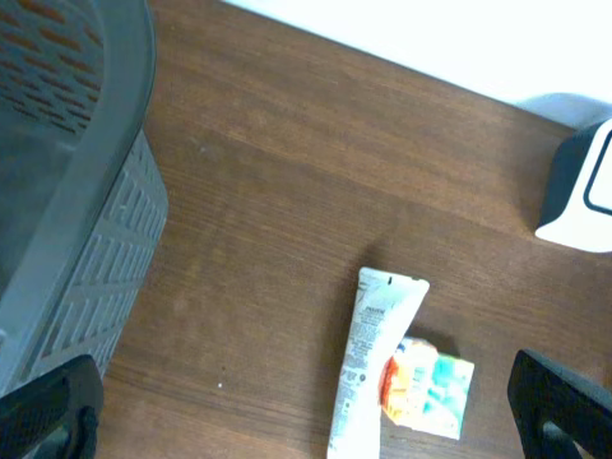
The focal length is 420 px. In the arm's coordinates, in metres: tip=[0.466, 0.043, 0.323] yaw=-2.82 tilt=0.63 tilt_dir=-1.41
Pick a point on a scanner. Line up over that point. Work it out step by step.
Scanner: at (607, 185)
Where the gripper would land: (270, 315)
Gap right in the picture ≈ 0.326 m
Gap up in the picture ≈ 0.128 m
Picture right, in the arm's axes = (cos(yaw), sin(yaw)) = (cos(-2.82), sin(-2.82)) = (-0.949, -0.316)
Picture up, in the arm's axes = (-sin(yaw), cos(yaw)) = (0.316, -0.949)
Move = gap right · picture right + gap up · picture up = 0.326 · (-0.949, -0.316) + 0.128 · (0.316, -0.949) = (-0.269, -0.224) m
Goal = tip + move = (0.466, 0.043) + (-0.269, -0.224) = (0.197, -0.181) m
Distance to move = √((-0.269)² + (-0.224)²) = 0.350 m
Lined up already (within 0.02 m)? 0.350 ≥ 0.02, so no
